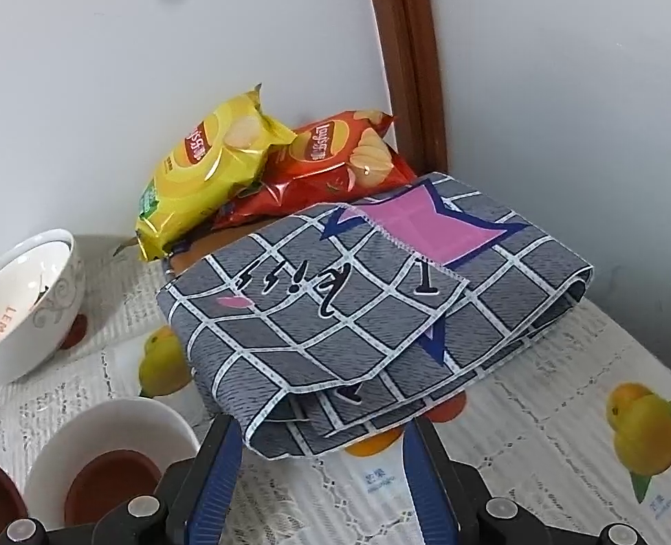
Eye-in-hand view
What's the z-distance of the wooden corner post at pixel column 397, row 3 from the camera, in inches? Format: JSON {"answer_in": 17.7}
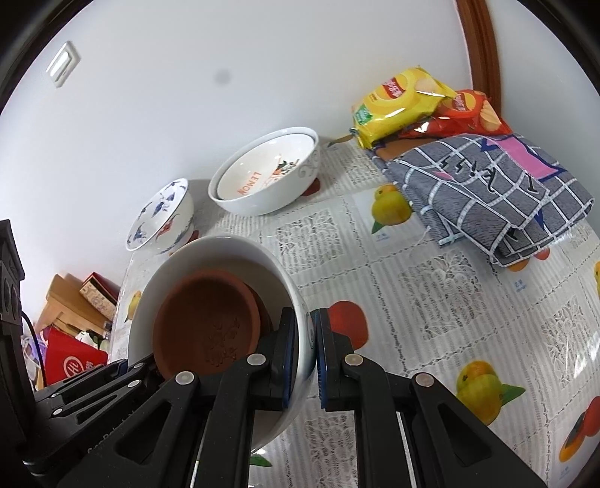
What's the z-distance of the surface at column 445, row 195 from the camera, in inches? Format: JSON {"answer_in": 7.4}
